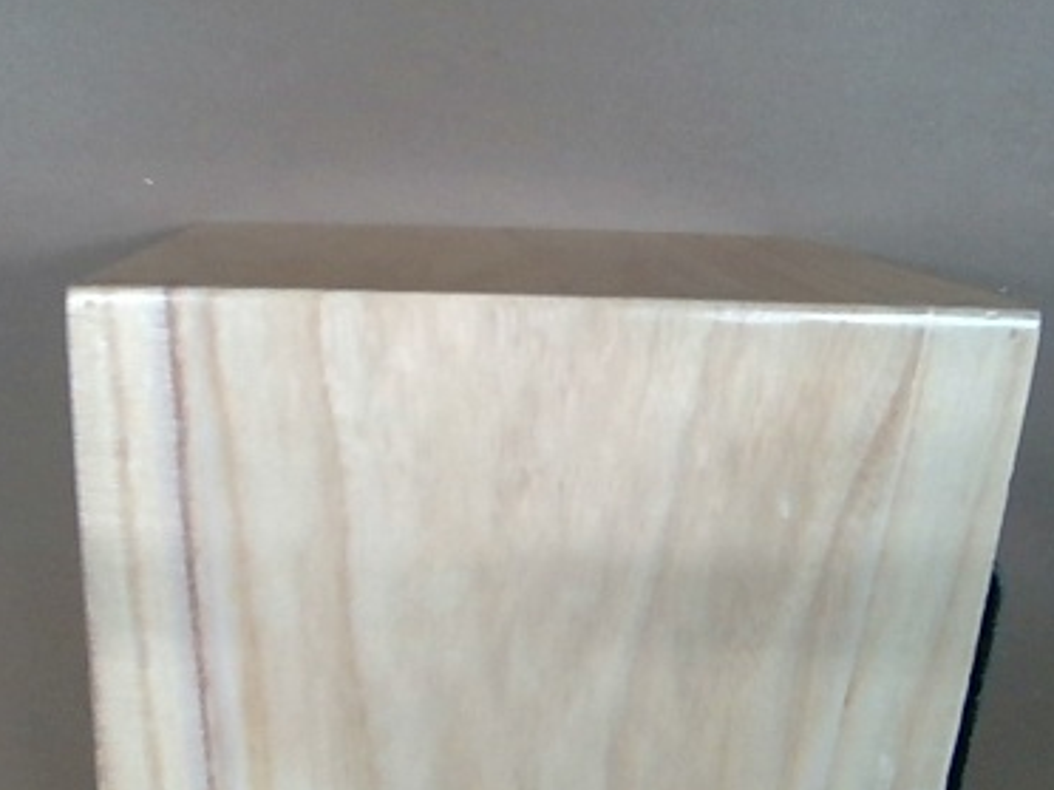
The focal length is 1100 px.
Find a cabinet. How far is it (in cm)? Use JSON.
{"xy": [562, 709], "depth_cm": 32.4}
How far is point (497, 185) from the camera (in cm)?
48.0
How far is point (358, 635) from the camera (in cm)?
31.7
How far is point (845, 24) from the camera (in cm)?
45.9
